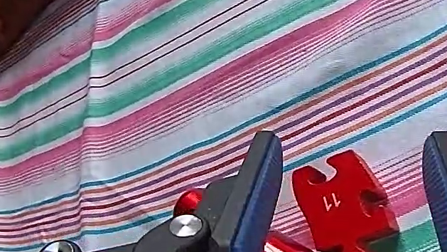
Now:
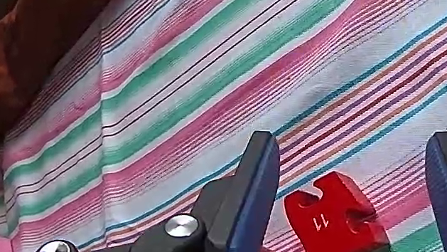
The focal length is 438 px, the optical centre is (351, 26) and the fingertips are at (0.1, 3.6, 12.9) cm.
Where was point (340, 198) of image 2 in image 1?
[355, 178]
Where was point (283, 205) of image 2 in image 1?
[291, 181]
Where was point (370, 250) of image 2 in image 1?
[380, 235]
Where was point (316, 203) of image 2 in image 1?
[327, 182]
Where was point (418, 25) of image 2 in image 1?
out of view
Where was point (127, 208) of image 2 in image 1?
[108, 166]
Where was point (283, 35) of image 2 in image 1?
[303, 7]
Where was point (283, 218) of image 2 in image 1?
[289, 194]
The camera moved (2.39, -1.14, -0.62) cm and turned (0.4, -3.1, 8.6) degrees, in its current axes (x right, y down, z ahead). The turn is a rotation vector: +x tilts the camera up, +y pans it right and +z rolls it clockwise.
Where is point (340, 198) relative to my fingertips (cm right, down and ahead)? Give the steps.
In image 1: (355, 178)
Lens distortion: large, but it mostly cancels out here
Corrected for the turn = (355, 178) rotated by (-0.4, 3.1, -8.6) degrees = (402, 178)
Parallax in x = 402 − 340 = 62 px
Pixels from centre = 402 − 351 = 51 px
Depth = (focal length × move right − pixels from centre × move ahead) ÷ parallax = (438 × 2.39 − 51 × (-0.62)) ÷ 62 = (1046.82 − (-31.62)) ÷ 62 = 1078.44 ÷ 62 = 17.4 cm
Right of the camera ≈ -0.5 cm
Down from the camera ≈ 7.2 cm
From the fingertips = (right, down, depth) − fingertips = (-0.5, 7.2, 17.4) − (0.1, 3.6, 12.9) = (-0.6, 3.6, 4.5) cm
Would the fingertips close on that exact spot? no
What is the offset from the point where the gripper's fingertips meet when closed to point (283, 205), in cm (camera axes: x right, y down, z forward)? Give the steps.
In image 1: (291, 181)
Lens distortion: large, but it mostly cancels out here
Corrected for the turn = (291, 181) rotated by (-0.4, 3.1, -8.6) degrees = (339, 189)
Parallax in x = 339 − 283 = 56 px
Pixels from centre = 339 − 351 = -12 px
Depth = (focal length × move right − pixels from centre × move ahead) ÷ parallax = (438 × 2.39 − (-12) × (-0.62)) ÷ 56 = (1046.82 − 7.44) ÷ 56 = 1039.38 ÷ 56 = 18.6 cm
Right of the camera ≈ -3.1 cm
Down from the camera ≈ 8.1 cm
From the fingertips = (right, down, depth) − fingertips = (-3.1, 8.1, 18.6) − (0.1, 3.6, 12.9) = (-3.2, 4.5, 5.7) cm
Would the fingertips close on that exact spot? no
